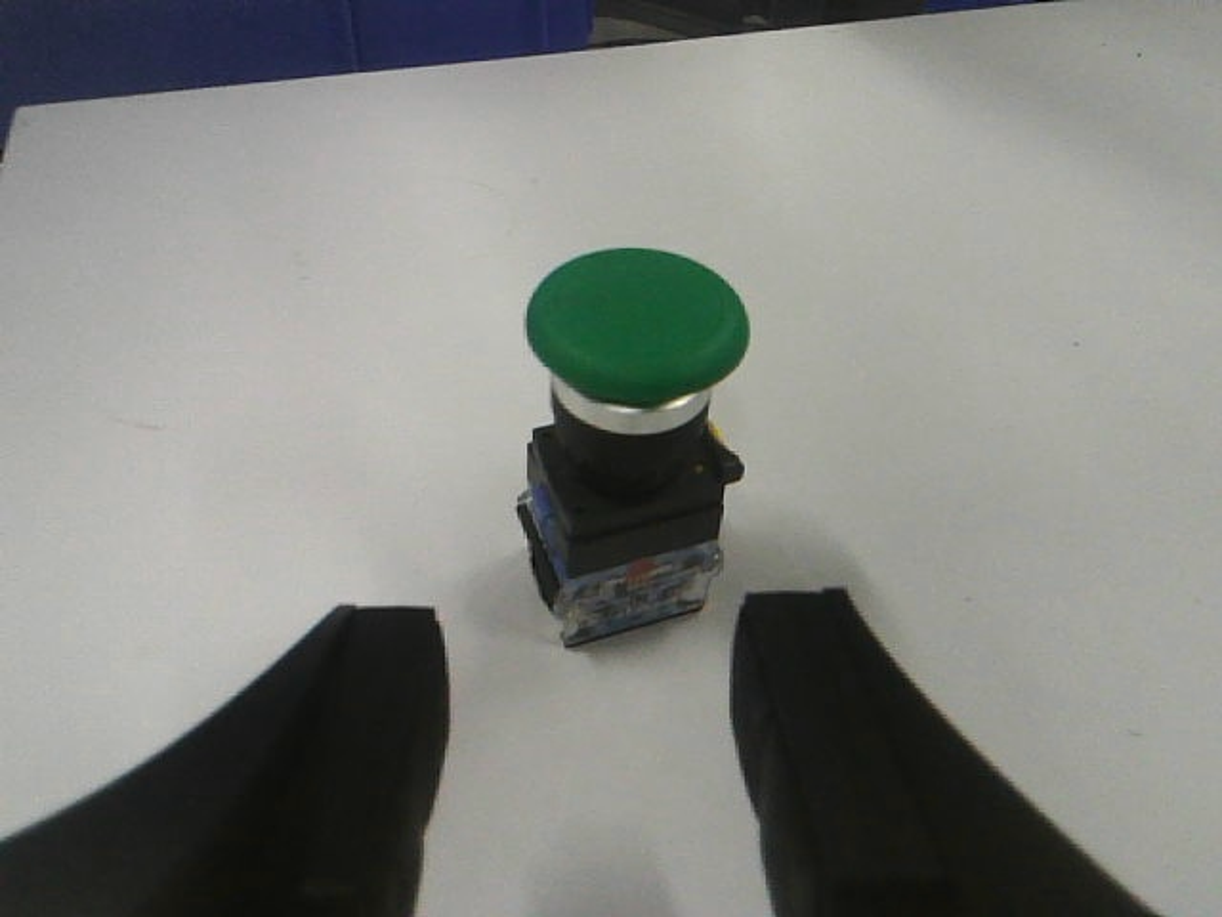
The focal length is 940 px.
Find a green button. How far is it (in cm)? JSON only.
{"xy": [638, 325], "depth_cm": 16.0}
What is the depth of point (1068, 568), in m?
0.23
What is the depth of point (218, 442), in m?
0.25
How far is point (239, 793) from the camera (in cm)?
7.4
